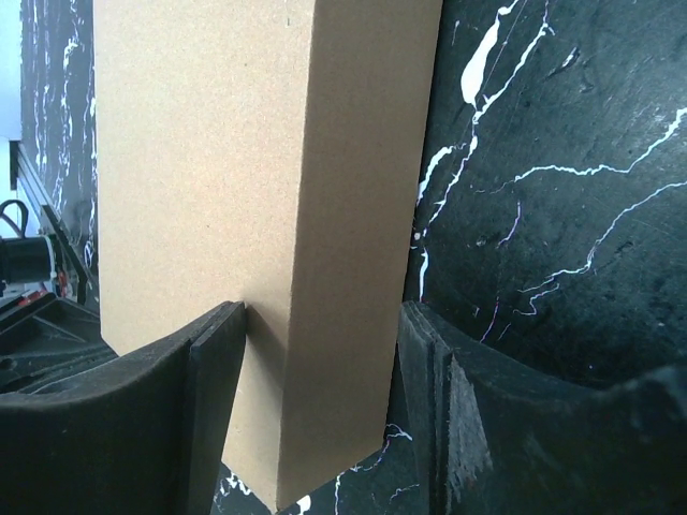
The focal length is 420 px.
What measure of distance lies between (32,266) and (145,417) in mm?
596

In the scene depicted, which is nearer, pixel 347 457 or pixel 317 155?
pixel 317 155

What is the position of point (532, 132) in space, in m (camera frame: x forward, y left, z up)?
(0.136, -0.061, 0.042)

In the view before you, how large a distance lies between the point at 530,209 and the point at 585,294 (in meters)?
0.032

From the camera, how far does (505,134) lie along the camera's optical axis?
14.2 centimetres

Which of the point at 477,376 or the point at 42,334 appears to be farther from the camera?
the point at 42,334

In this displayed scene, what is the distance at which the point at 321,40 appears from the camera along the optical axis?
116 mm

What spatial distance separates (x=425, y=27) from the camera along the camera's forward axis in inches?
5.66

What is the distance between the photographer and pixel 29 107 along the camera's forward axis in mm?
637

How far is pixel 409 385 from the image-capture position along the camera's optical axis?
0.136m

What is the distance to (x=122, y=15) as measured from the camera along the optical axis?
199mm

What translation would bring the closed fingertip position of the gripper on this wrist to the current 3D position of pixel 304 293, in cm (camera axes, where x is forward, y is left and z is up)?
(-1.4, 0.5, 0.7)

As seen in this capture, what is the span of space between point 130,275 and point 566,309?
8.20 inches

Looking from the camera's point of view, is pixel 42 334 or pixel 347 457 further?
pixel 42 334

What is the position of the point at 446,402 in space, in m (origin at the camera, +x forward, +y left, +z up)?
(0.093, -0.023, -0.031)

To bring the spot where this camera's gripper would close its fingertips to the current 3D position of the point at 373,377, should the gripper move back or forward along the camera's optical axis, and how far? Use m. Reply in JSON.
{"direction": "forward", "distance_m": 0.024}

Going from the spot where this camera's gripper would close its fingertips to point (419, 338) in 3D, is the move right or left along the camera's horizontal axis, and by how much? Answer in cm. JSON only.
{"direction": "right", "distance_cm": 2.9}

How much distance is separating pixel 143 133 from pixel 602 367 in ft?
0.684

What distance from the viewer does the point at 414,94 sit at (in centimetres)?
14.8

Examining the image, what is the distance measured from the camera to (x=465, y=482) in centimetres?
8.0

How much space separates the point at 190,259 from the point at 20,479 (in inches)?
5.29

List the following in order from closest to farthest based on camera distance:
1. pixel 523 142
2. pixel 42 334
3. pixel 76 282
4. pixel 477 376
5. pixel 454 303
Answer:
pixel 477 376 < pixel 523 142 < pixel 454 303 < pixel 42 334 < pixel 76 282

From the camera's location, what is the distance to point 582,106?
4.93 inches

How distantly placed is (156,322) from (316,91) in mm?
148

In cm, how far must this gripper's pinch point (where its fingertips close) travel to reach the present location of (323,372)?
2.3

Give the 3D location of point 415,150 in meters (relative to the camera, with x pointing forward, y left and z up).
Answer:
(0.157, -0.027, 0.041)

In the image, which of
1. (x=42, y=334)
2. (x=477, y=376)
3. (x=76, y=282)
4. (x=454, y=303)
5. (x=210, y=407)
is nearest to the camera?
(x=477, y=376)
